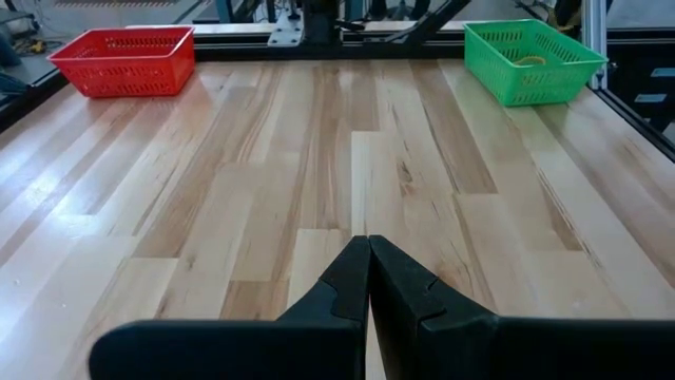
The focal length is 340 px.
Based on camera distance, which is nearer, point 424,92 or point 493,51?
point 493,51

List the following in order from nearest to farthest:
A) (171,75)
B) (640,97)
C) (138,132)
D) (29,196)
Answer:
(29,196), (138,132), (171,75), (640,97)

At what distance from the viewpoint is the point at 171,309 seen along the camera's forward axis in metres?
0.229

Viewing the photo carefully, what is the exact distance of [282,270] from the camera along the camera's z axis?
9.84 inches

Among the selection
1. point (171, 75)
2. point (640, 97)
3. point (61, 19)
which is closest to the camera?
point (171, 75)

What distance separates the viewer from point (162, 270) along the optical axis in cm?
25.2

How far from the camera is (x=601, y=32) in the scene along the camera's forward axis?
17.72 inches

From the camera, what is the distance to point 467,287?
237 millimetres

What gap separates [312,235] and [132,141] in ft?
0.814

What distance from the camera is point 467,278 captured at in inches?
9.55

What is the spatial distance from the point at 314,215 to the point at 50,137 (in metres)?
0.333

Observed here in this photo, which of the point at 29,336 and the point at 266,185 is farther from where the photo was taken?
the point at 266,185

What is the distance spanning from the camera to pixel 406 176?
1.066 ft

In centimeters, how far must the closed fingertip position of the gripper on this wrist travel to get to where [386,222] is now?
17.6

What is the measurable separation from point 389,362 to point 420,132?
1.072 feet

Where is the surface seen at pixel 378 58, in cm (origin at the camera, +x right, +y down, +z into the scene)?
(6.0, -20.8, 52.9)

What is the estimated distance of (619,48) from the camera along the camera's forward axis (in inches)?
20.06

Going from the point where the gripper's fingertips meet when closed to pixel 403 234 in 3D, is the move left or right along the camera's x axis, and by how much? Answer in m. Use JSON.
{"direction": "right", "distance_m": 0.041}

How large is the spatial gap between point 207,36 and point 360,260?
1.995 ft

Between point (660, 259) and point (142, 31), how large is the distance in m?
0.649

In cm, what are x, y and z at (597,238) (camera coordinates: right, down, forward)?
(20.2, 3.5, 26.6)

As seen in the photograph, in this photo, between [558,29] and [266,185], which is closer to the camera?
[266,185]

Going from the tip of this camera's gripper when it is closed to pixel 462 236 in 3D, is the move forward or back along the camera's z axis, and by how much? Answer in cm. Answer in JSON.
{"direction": "forward", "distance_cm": 16.1}

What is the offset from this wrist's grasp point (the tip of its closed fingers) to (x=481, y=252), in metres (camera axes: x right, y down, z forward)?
(0.098, 0.026, 0.149)

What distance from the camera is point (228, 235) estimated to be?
0.901 ft

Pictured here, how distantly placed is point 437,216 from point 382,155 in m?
0.094

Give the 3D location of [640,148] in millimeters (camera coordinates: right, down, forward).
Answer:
(311, -46, 349)
